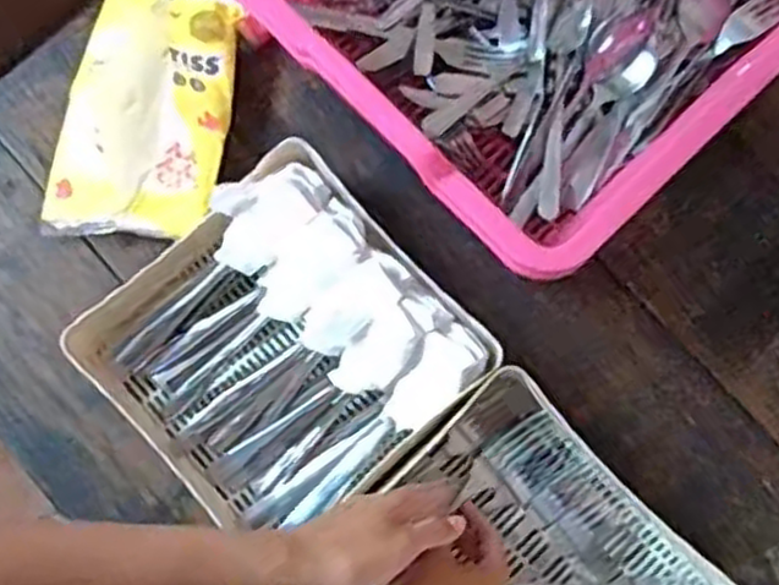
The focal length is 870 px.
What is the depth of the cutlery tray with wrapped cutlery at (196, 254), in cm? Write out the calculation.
Opposite edges: (162, 461), (400, 247)
Real size ≈ 22.0 cm
Size in pixels = √((400 - 162)² + (461 - 247)²) = 320 px
Distance from the camera = focal length × real size / size in pixels = 870 × 22.0 / 320 = 59.8 cm
